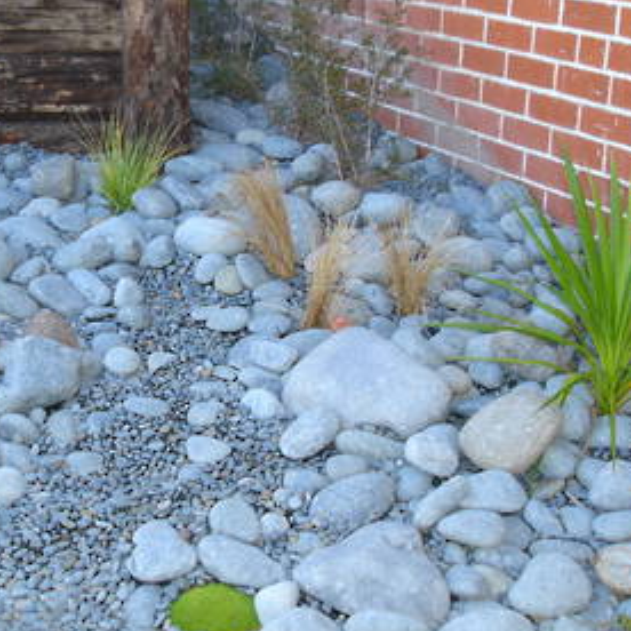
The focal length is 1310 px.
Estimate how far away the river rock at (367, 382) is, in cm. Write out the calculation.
Opposite edges: (293, 366), (450, 408)
True span ≈ 37.8 cm
Span in the image = √((450 − 293)² + (408 − 366)²) = 163 px
Depth = focal length × true span / span in the image = 1310 × 37.8 / 163 = 303.8 cm
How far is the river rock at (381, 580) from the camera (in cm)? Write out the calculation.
Opposite edges: (294, 569), (450, 593)
True span ≈ 30.5 cm
Span in the image = √((450 − 294)² + (593 − 569)²) = 158 px
Depth = focal length × true span / span in the image = 1310 × 30.5 / 158 = 252.9 cm
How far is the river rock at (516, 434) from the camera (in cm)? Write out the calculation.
Opposite edges: (544, 391), (479, 468)
True span ≈ 21.9 cm
Span in the image = √((544 − 479)² + (468 − 391)²) = 101 px
Depth = focal length × true span / span in the image = 1310 × 21.9 / 101 = 284.0 cm
